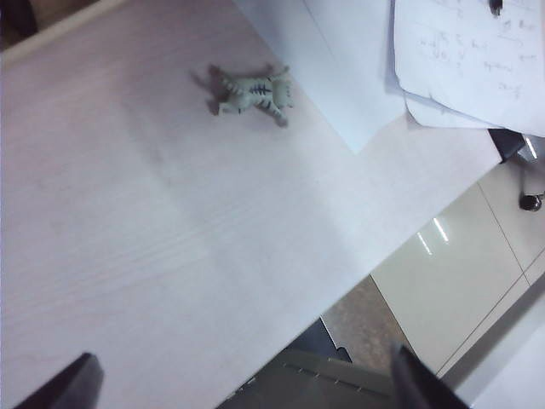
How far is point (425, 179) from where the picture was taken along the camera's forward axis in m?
0.340

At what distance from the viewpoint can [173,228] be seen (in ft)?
0.800

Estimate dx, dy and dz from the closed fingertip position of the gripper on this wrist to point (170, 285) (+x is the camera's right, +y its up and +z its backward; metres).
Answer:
(-0.058, -0.011, -0.145)

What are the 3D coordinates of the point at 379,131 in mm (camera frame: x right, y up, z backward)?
(84, 62, -325)

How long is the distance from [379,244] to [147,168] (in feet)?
0.607

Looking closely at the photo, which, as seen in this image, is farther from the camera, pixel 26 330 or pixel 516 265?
pixel 516 265

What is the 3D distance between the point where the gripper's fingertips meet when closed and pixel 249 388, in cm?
78.5

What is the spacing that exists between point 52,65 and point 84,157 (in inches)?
2.21

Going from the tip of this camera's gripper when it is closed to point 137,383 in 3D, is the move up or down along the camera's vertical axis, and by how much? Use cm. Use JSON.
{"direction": "down", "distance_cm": 6.5}

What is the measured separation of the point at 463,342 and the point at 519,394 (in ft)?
3.617

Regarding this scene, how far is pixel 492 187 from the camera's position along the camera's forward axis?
149.9 cm

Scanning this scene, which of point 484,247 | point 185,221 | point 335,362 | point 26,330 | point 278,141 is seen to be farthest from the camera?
point 484,247

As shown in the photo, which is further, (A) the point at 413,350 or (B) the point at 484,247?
(B) the point at 484,247

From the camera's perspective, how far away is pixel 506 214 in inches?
59.70

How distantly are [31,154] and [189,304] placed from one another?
0.408 ft

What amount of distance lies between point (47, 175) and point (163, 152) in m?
0.066

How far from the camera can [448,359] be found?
1301 mm

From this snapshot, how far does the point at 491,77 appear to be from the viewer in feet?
1.290

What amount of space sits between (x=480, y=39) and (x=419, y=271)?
1009 mm

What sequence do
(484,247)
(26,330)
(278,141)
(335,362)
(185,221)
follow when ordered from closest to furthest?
(26,330) → (185,221) → (278,141) → (335,362) → (484,247)

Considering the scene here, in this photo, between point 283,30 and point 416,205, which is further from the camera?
point 416,205

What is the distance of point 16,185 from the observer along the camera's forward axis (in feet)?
0.693

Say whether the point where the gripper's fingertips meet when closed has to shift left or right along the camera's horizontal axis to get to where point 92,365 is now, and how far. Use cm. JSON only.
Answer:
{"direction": "left", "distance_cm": 3.5}

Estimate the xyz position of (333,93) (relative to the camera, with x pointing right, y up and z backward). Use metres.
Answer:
(0.043, 0.090, -0.309)

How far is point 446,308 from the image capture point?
1322 mm

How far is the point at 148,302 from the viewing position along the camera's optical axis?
233 mm

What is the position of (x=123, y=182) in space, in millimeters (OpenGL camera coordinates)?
(-95, 14, -234)
